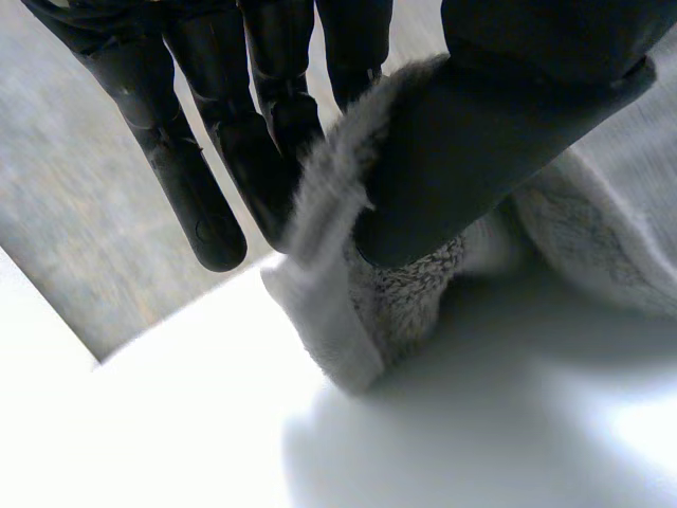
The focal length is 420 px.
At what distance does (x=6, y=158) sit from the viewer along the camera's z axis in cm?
55.0
